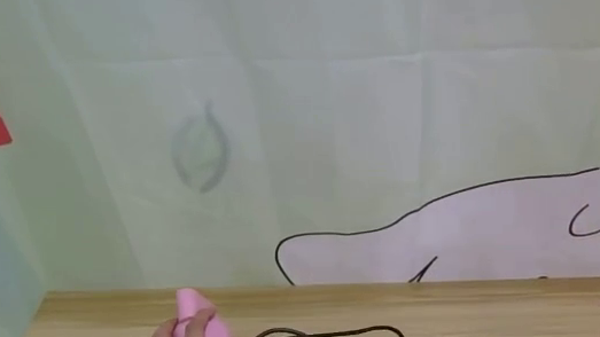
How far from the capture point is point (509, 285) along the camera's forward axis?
701mm

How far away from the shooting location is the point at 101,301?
0.727 m

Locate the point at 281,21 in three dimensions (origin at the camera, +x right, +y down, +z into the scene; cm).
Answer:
(-1.7, -14.6, 53.9)

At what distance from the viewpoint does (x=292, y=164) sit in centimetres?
62.5

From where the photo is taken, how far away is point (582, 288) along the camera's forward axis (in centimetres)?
68.0

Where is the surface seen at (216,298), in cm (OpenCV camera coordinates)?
(-11.2, 19.3, 72.7)

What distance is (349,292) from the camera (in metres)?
0.712

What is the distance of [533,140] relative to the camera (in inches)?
23.81

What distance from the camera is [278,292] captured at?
72.6 cm

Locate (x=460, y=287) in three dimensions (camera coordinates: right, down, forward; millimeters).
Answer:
(205, 169, 700)

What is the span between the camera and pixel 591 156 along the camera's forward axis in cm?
61.4

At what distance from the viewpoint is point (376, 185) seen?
643 millimetres
